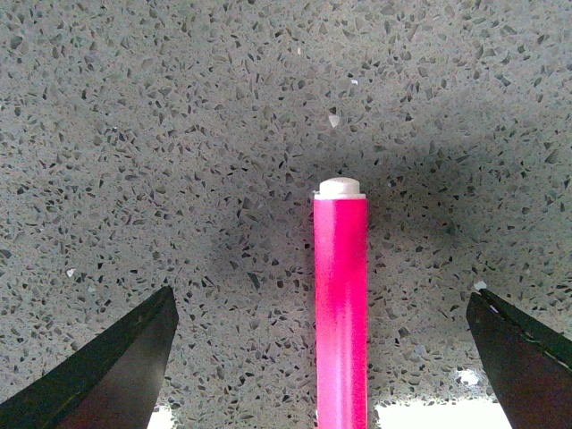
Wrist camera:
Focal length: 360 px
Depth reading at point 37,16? 4.5 inches
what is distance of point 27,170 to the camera 4.6 inches
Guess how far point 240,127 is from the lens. 4.4 inches
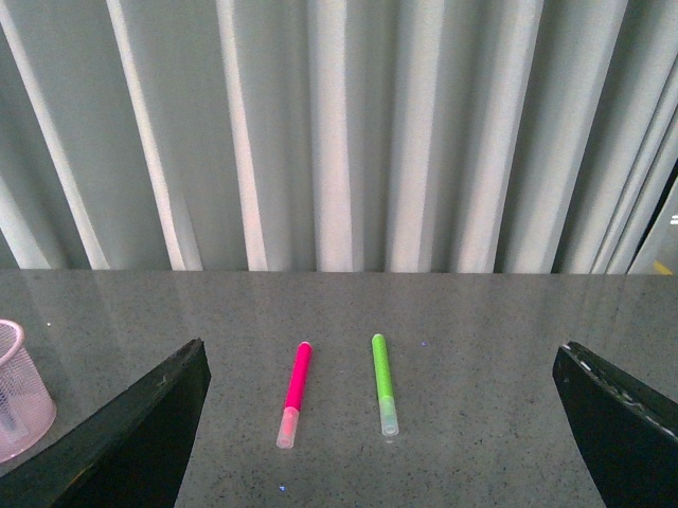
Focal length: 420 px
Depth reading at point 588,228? 24.4 inches
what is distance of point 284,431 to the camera 15.6 inches
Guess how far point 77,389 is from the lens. 18.0 inches
